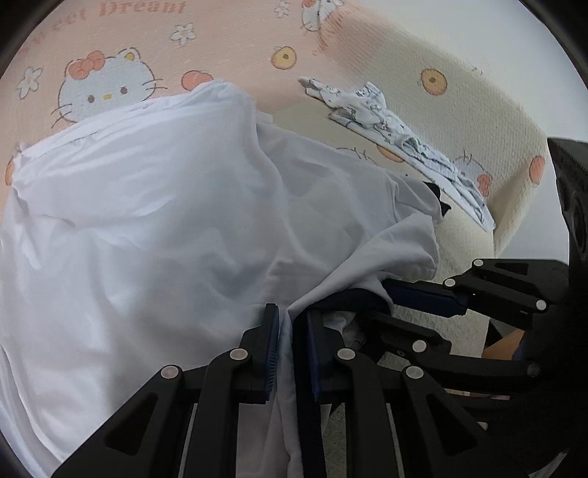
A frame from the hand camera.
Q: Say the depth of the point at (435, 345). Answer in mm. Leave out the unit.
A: 75
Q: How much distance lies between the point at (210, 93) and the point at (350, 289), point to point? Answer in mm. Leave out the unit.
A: 335
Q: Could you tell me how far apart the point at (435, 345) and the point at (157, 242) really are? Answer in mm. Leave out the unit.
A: 161
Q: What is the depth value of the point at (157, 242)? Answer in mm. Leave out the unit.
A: 126
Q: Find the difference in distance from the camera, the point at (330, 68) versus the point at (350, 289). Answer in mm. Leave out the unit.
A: 284
